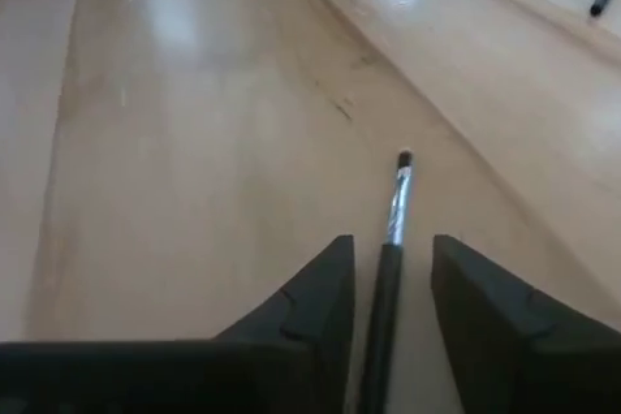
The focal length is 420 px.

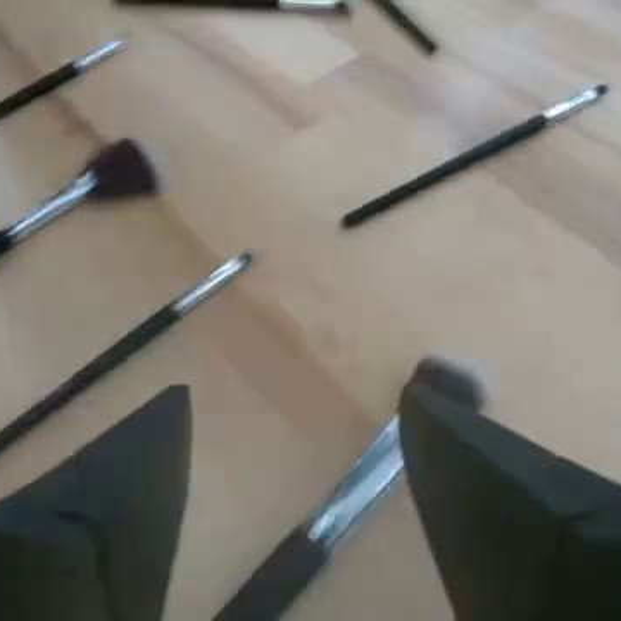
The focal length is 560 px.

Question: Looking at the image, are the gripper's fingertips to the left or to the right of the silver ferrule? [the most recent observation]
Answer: right

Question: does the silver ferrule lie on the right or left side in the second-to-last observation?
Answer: right

